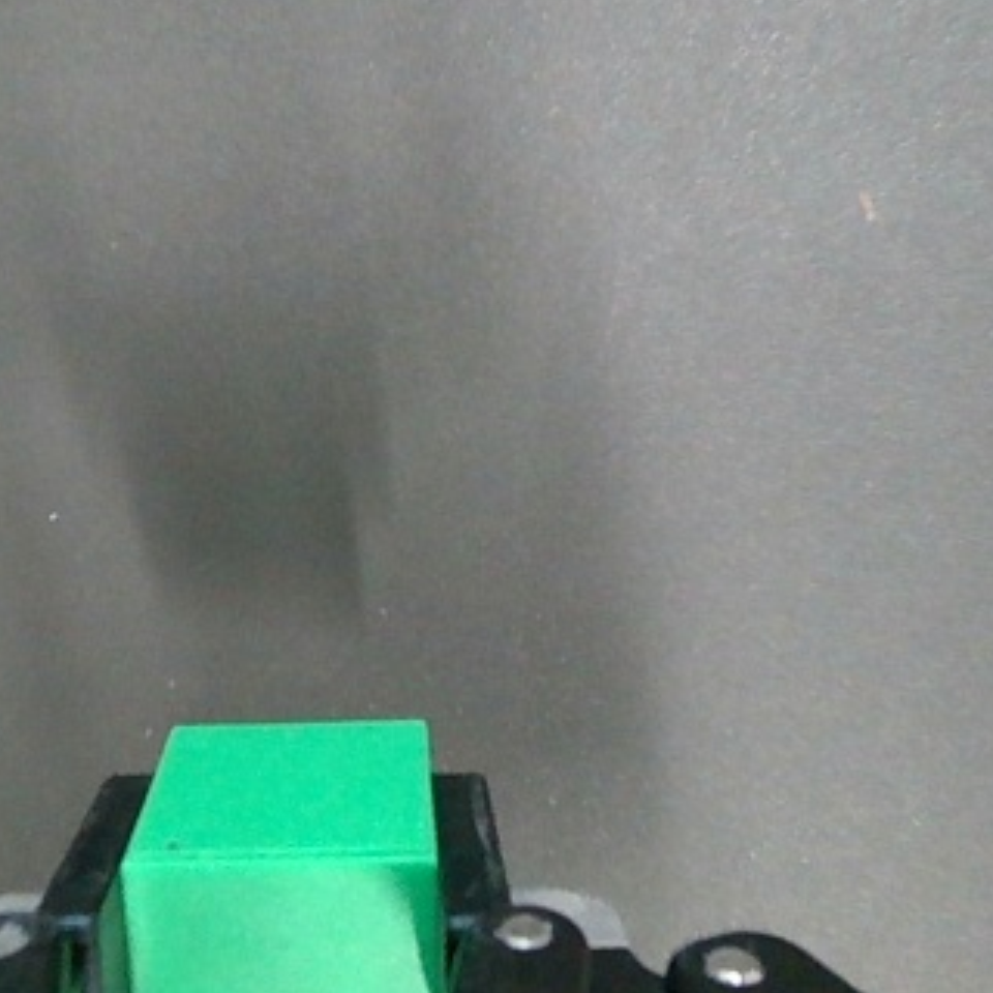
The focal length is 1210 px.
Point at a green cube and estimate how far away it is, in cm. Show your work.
Position in the image: (283, 848)
Edges: (129, 931), (443, 924)
Apparent span = sqrt((443 - 129)^2 + (931 - 924)^2) = 314 px
Real span: about 3.4 cm
Depth = focal length * real span / apparent span = 1210 * 3.4 / 314 = 13.1 cm
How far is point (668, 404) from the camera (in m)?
0.20
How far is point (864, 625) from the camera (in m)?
0.20
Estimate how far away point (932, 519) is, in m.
0.20
